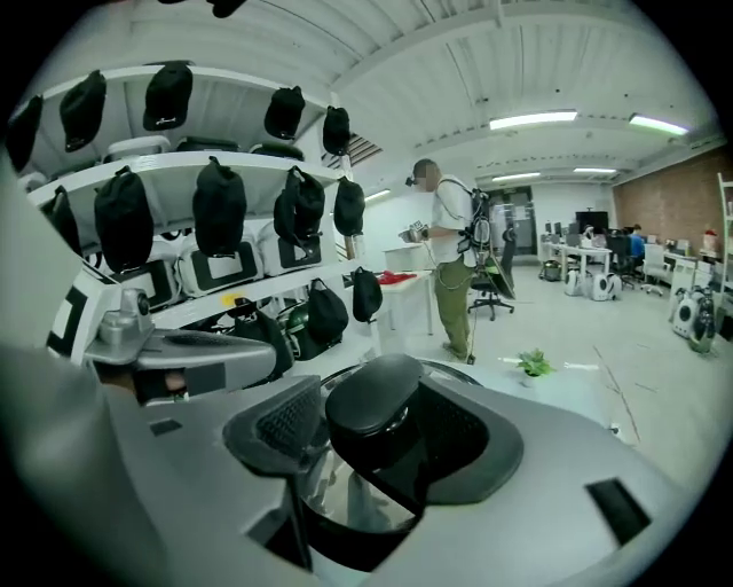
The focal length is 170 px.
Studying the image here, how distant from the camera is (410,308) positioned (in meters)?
2.587

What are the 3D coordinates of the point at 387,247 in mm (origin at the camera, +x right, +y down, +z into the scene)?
(629, -1185, 4572)

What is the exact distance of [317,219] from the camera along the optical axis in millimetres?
573

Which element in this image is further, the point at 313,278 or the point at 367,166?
the point at 367,166

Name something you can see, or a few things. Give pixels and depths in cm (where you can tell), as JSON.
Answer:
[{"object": "knob", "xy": [372, 400]}, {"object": "person", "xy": [452, 269], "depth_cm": 118.2}]

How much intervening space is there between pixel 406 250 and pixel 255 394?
13.925 ft

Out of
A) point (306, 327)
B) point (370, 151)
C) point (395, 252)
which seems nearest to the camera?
point (306, 327)

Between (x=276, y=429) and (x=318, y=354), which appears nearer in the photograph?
(x=276, y=429)

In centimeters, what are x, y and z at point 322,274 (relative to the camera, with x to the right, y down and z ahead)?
(-16.1, -6.2, 64.8)

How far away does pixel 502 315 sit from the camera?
1.996m

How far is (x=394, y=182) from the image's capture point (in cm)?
402.9

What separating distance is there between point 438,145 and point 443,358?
11.263ft

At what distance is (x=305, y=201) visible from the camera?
498 millimetres

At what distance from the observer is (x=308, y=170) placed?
578 mm

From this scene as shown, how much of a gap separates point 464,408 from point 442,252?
1.283 m

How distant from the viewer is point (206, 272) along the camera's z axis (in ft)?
1.577

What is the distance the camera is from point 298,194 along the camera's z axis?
0.491 meters

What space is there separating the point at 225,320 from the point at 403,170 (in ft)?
15.206
